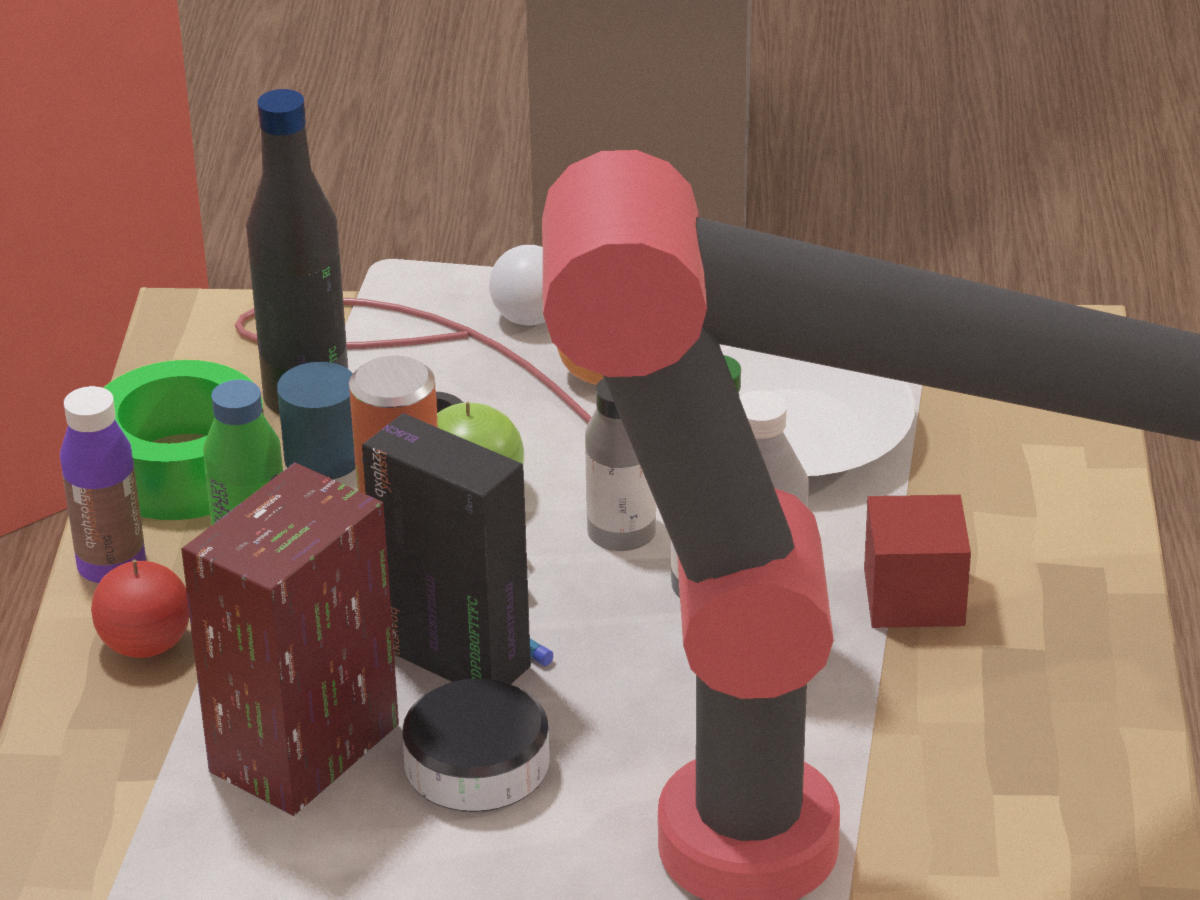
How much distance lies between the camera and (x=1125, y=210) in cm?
377.1

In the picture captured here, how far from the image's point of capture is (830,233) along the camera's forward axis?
12.266 feet

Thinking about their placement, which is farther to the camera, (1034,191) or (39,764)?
(1034,191)

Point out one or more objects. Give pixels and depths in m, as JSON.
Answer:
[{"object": "can", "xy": [476, 745], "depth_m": 1.746}, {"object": "bottle", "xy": [292, 251], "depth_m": 1.984}]

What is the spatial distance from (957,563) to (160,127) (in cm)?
151.0

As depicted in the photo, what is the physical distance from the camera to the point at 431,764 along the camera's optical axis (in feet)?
5.700

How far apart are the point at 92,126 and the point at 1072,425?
4.493 ft

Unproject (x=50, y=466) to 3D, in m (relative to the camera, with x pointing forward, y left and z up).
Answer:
(3.269, 0.592, -0.018)

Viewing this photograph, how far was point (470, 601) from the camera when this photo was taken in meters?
1.792

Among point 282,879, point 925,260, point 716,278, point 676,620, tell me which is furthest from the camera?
point 925,260

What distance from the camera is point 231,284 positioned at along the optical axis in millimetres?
3666

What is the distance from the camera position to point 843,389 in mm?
2069

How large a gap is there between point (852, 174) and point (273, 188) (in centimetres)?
195.9

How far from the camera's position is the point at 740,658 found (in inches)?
62.36

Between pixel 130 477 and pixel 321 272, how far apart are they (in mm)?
204

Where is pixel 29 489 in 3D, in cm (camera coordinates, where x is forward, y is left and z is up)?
(326.7, 61.4, -4.3)

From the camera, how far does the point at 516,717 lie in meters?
1.765

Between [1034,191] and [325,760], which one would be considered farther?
[1034,191]
